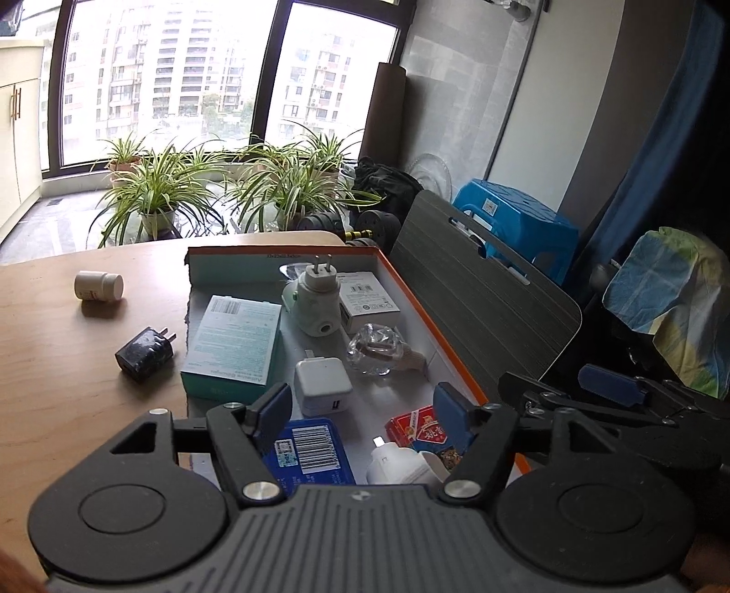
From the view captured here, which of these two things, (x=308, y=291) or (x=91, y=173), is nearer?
(x=308, y=291)

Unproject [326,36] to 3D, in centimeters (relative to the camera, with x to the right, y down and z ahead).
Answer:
(-20.2, -150.4, 139.8)

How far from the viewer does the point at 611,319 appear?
587 millimetres

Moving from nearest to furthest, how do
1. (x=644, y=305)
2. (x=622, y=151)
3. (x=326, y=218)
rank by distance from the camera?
(x=644, y=305)
(x=622, y=151)
(x=326, y=218)

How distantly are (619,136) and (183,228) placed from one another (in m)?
1.445

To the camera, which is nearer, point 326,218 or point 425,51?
point 326,218

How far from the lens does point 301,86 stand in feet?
5.084

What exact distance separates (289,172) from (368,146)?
0.672 metres

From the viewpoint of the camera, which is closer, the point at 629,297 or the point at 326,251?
the point at 326,251

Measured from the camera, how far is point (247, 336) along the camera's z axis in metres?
0.275

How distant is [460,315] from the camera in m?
0.821

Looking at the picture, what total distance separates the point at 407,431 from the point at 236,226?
1.067 metres

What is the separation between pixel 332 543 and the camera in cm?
4.4

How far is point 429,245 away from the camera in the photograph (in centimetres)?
89.6

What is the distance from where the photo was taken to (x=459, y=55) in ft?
3.984

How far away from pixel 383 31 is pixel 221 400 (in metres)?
2.107

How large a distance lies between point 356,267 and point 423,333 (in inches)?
5.14

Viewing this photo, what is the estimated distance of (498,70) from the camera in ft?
3.441

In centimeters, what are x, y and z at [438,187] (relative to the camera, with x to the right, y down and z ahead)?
(34.4, -57.8, 148.4)

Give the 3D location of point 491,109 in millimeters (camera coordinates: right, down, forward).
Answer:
(519, -824, 1139)

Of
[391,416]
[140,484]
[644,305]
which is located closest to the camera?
[140,484]

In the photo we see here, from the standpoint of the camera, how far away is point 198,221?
3.588 feet

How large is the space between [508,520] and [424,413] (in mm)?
227
